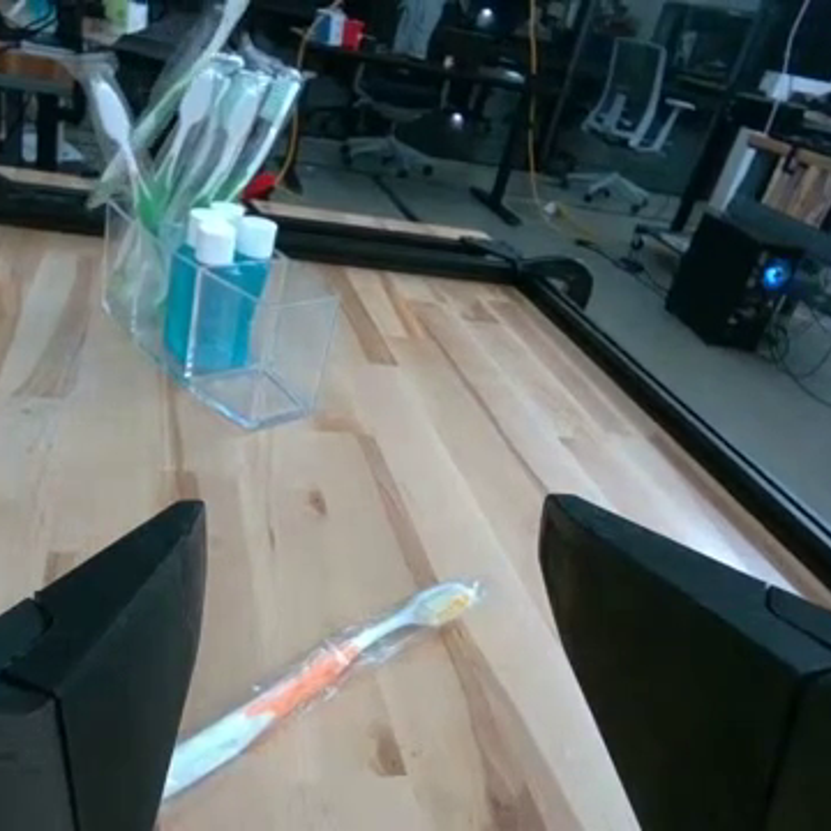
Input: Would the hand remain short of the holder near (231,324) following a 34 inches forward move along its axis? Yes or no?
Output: no
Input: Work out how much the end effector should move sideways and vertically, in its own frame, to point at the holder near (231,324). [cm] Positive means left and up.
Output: +6, -6
